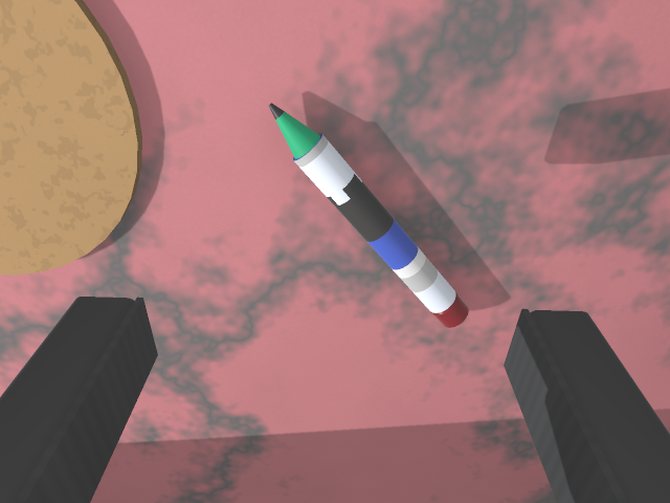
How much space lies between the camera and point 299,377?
17.9 centimetres

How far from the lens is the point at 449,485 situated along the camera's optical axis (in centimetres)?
21.9

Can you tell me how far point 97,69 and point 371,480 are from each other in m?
0.197

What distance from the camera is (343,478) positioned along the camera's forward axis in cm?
21.4

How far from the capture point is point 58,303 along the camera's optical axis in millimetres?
157

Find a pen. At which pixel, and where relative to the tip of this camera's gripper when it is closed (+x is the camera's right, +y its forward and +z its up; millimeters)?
(371, 218), offset (11, 45, 25)

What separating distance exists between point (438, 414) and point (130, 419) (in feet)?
0.417

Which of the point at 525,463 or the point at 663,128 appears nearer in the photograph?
the point at 663,128

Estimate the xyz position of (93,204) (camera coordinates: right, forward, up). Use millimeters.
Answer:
(-70, 134, 14)

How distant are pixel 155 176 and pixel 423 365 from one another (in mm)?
117

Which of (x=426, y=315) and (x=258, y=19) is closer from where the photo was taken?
(x=258, y=19)

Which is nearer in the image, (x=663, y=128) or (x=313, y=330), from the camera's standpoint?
(x=663, y=128)

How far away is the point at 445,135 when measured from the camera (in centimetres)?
13.1

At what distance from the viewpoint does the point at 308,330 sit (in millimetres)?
167

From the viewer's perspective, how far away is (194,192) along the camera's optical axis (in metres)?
0.137

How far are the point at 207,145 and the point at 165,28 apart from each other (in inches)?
1.20

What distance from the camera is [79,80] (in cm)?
11.6

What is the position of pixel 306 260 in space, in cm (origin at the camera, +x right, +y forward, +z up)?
(-0.9, 15.1, -0.3)
